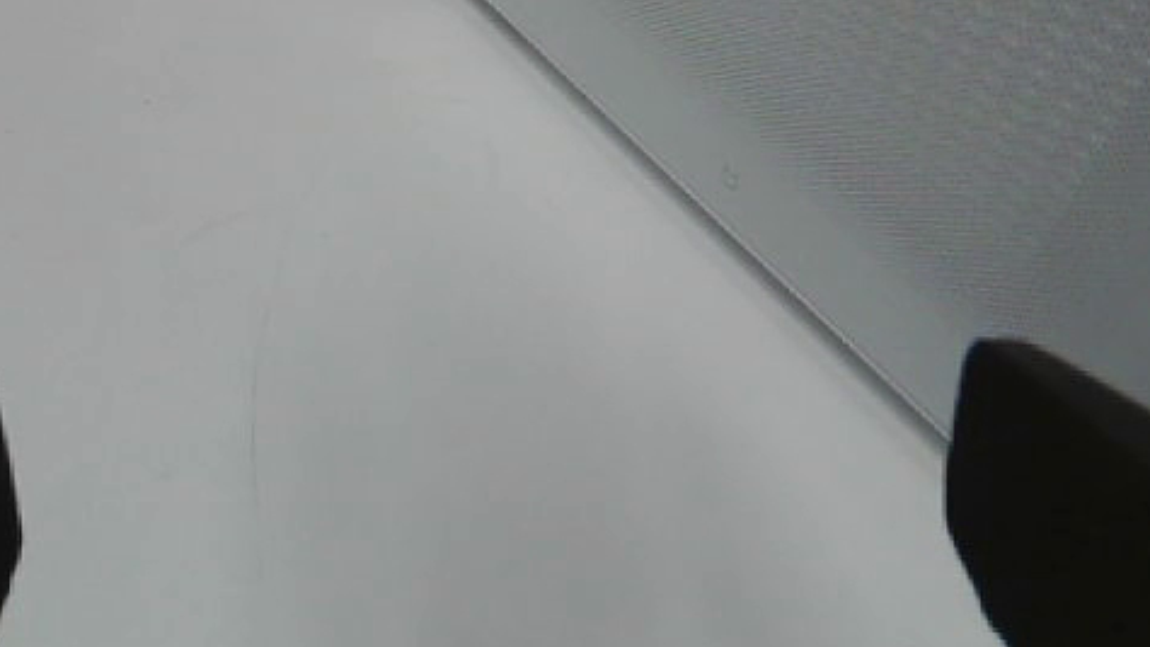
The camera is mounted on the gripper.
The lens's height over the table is 36.5 cm.
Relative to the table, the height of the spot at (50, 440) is 0.0 cm.
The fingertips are 25.2 cm off the table.
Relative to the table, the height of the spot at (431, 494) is 0.0 cm.
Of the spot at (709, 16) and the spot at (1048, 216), the spot at (1048, 216) is higher.
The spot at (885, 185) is 8.1 cm above the table.
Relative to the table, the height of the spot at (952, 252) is 7.7 cm.
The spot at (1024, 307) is 7.9 cm above the table.
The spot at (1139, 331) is 10.0 cm above the table.
